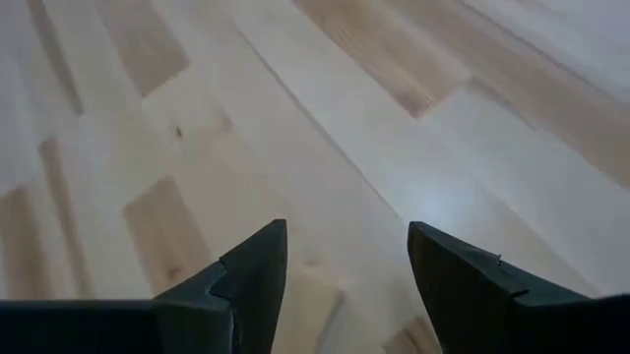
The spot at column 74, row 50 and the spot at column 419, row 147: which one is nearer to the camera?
the spot at column 419, row 147
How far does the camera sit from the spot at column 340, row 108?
approximately 19.3 centimetres
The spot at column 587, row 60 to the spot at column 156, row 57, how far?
approximately 28.5 centimetres
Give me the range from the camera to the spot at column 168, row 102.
approximately 22.8 centimetres
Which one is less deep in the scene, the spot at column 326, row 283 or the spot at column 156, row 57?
the spot at column 326, row 283
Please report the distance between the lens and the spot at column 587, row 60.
approximately 16.7 centimetres
